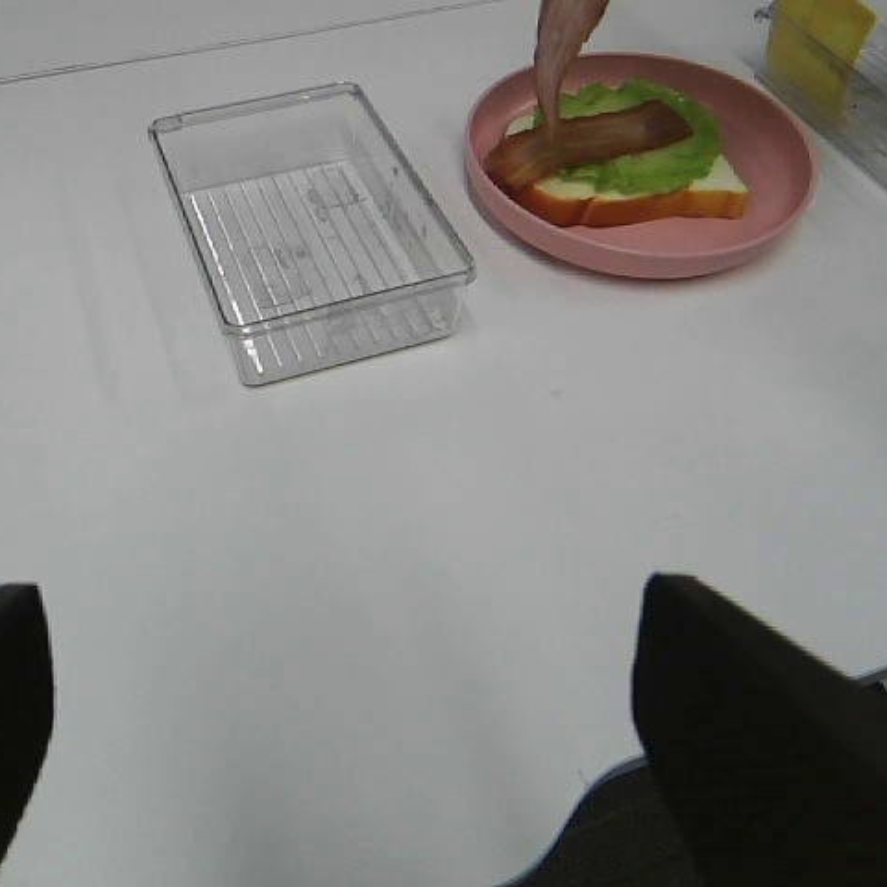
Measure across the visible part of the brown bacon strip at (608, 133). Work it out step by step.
Physical span ≈ 12.3 cm
Edge pixels: (487, 170), (676, 113)
Span in the image = √((676 - 487)² + (170 - 113)²) = 197 px
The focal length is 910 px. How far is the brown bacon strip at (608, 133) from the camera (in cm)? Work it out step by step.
Depth = focal length × physical span / span in the image = 910 × 12.3 / 197 = 56.8 cm
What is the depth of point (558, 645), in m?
0.381
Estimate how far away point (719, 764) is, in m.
0.099
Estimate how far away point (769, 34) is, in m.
0.643
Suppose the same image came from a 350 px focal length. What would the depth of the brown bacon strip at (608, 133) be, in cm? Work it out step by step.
Depth = focal length × physical span / span in the image = 350 × 12.3 / 197 = 21.9 cm
